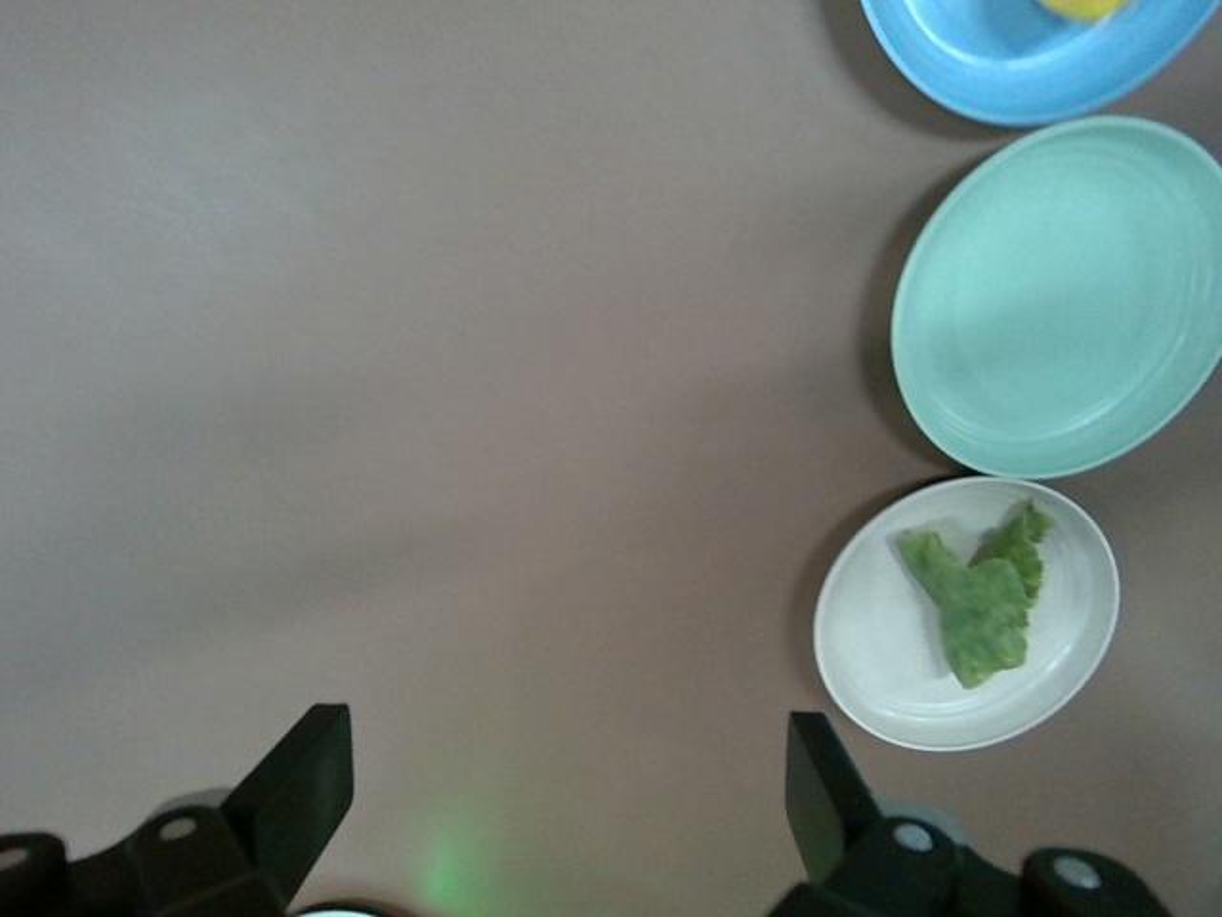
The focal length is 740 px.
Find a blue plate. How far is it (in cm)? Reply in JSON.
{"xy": [1058, 316], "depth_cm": 42.4}
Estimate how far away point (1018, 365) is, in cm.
43.3
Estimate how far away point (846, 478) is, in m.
0.462
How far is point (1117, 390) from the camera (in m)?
0.440
